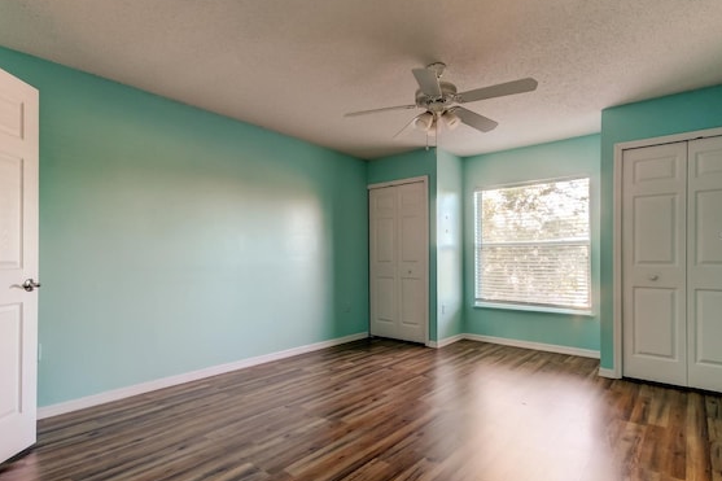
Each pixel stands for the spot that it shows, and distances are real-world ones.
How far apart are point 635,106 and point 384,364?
3.50 meters

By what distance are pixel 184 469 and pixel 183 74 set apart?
2.74 m

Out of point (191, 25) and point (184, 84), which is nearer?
point (191, 25)

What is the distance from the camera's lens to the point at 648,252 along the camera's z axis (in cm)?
363

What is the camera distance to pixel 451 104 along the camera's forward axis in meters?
2.82

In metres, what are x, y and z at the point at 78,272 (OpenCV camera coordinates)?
(-2.15, 0.25, 2.90)

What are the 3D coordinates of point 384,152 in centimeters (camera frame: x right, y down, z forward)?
(32, -121, 532)

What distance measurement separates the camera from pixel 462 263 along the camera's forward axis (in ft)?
18.2

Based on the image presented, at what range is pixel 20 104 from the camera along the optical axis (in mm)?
2257

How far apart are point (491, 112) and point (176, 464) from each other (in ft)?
12.5

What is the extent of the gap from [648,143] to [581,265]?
1599 millimetres

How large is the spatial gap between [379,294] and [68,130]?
13.2 ft

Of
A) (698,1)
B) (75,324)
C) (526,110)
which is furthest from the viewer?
(526,110)

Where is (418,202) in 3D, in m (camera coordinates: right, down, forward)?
(0.76, -0.51, 5.23)

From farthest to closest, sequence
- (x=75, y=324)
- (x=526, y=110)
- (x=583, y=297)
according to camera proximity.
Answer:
(x=583, y=297), (x=526, y=110), (x=75, y=324)

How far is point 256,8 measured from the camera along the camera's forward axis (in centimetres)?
218

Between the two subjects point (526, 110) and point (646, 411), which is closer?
point (646, 411)

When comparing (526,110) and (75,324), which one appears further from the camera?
(526,110)

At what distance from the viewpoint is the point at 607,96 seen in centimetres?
349

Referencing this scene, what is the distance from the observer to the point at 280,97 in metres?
3.46

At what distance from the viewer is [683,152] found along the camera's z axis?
347 cm

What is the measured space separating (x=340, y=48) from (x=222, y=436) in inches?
106

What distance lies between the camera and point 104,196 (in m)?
3.06
